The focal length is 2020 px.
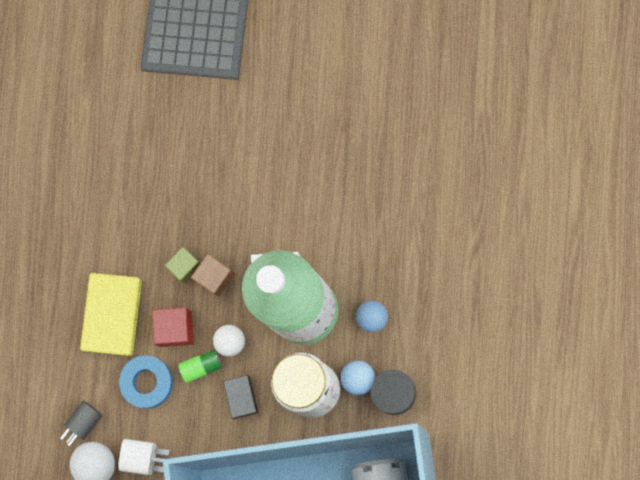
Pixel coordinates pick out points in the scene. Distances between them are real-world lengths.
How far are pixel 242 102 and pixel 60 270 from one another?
32.3 centimetres

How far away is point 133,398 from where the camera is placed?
8.432 ft

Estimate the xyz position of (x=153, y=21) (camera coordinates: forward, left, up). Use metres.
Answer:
(2.647, 0.219, 0.287)

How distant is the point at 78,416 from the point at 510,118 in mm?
671

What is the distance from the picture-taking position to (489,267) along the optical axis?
100.84 inches

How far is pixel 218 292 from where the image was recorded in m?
2.576

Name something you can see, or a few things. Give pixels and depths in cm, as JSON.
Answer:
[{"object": "block", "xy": [213, 275], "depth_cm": 256.3}, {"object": "ball", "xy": [92, 462], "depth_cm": 252.7}]

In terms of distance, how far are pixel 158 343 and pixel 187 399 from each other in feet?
0.282

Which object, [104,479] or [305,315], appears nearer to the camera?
[305,315]

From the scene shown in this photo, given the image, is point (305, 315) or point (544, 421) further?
point (544, 421)

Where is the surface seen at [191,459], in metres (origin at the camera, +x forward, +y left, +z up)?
(2.347, 0.150, -0.256)

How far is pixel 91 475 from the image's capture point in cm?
252.8

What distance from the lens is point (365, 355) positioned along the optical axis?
256.3 centimetres

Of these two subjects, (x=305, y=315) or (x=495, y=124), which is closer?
(x=305, y=315)

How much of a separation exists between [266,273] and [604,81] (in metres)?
0.574

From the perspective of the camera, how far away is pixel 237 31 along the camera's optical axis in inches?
103.60

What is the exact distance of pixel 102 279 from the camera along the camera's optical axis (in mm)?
2589

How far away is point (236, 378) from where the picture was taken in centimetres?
255.8
